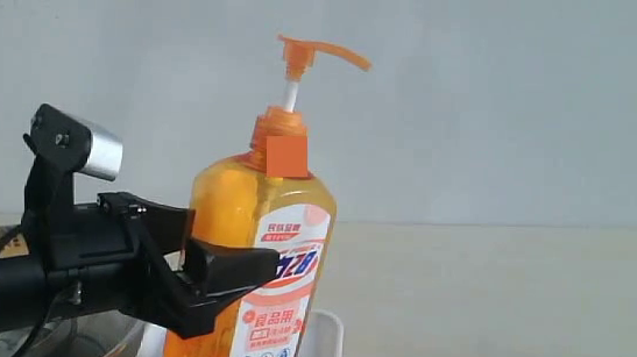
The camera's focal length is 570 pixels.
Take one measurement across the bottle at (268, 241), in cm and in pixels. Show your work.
True size ~ 8.7 cm
Opposite edges: (193, 224), (324, 254)
Apparent size = sqrt((324 - 193)**2 + (254 - 224)**2) = 134 px
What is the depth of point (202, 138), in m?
0.729
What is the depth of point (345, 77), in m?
0.647
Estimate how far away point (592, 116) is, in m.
0.619
